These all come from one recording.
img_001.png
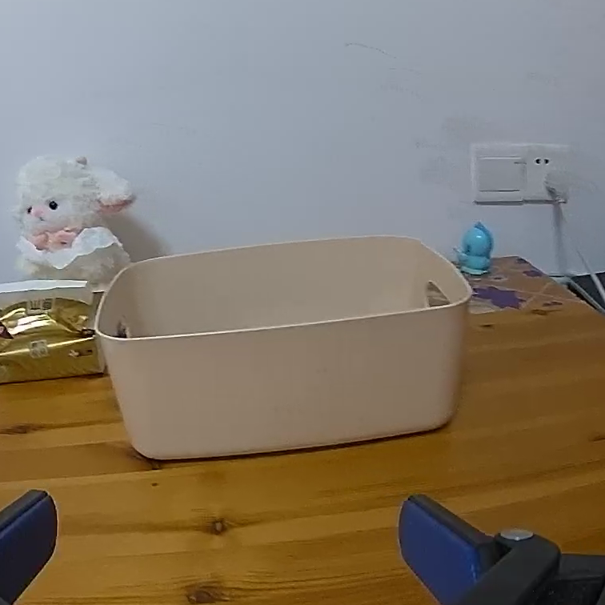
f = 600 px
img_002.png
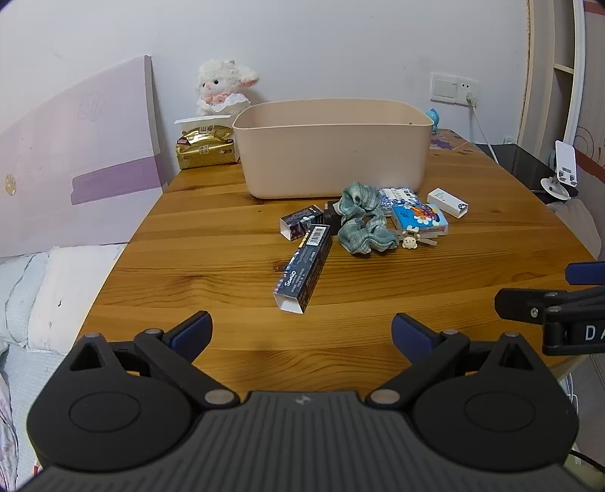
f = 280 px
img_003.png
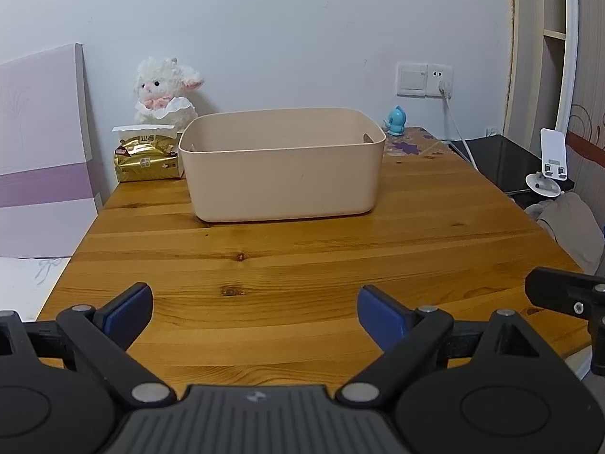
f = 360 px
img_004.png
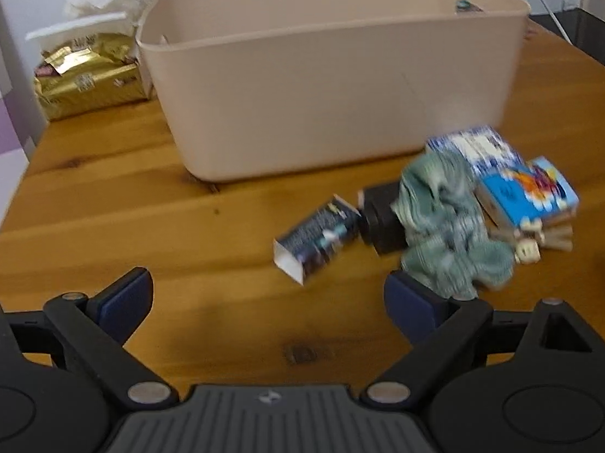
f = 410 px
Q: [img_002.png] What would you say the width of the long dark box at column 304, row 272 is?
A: 0.035 metres
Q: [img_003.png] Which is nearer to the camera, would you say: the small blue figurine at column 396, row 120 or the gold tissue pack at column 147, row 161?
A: The gold tissue pack
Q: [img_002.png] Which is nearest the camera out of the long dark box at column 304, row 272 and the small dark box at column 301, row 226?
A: The long dark box
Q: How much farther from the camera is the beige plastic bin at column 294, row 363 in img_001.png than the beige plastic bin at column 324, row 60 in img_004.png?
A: 0.191 metres
